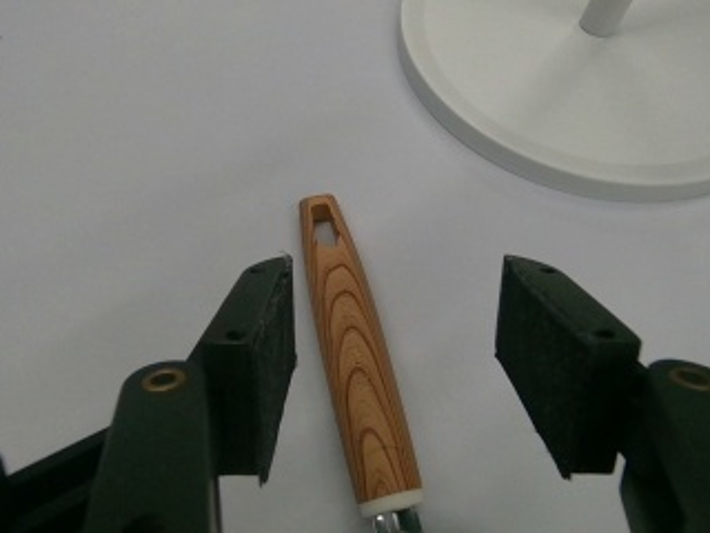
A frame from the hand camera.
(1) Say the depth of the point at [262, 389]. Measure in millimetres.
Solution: 77 mm
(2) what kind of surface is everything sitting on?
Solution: A plain, smooth white or light grey surface.
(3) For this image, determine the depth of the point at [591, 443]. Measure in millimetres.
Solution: 75 mm
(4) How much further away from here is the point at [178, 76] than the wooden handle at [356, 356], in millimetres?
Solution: 85 mm
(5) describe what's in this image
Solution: A wood-grain utensil handle with a hole in its end lies between two dark gripper fingers on a pale surface, with a round white base with a post at the top right.
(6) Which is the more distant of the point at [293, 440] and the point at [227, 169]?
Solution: the point at [227, 169]
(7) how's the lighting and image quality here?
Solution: The lighting is dim and soft, and the image is a bit grainy and low-res but clear enough to make things out.
